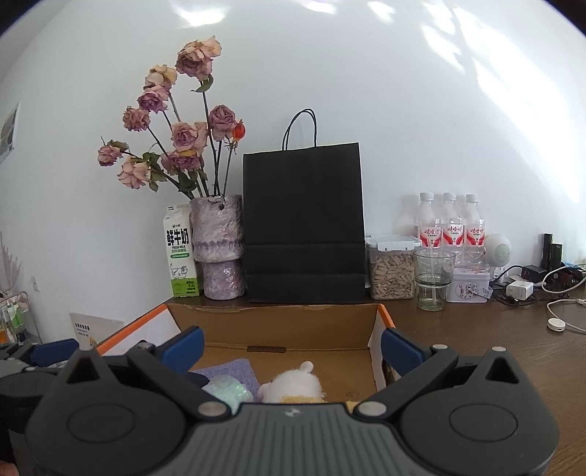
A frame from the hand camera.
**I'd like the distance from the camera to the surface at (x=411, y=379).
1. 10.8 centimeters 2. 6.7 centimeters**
2. 6.7 centimeters

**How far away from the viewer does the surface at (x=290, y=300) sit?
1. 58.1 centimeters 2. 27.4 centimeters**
1. 58.1 centimeters

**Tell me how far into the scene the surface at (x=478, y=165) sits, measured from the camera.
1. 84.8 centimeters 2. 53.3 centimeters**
2. 53.3 centimeters

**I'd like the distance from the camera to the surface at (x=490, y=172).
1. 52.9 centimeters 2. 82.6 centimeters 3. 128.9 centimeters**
1. 52.9 centimeters

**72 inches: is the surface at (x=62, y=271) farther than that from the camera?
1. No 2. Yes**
1. No

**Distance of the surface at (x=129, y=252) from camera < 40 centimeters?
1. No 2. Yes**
1. No

